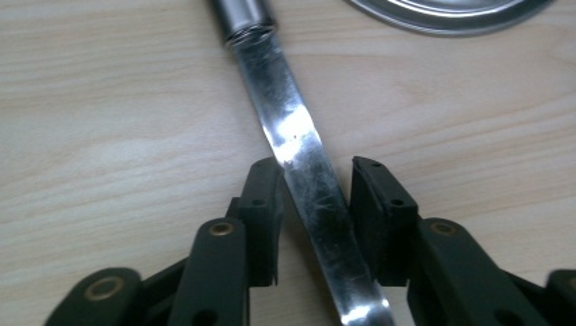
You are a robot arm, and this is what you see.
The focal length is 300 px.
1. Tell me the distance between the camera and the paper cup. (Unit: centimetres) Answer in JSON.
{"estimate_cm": null}
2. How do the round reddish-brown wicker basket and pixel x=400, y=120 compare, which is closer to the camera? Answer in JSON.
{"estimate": null}
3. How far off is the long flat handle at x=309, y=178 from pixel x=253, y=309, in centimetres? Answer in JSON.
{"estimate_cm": 5.8}
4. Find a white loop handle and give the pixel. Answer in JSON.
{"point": null}
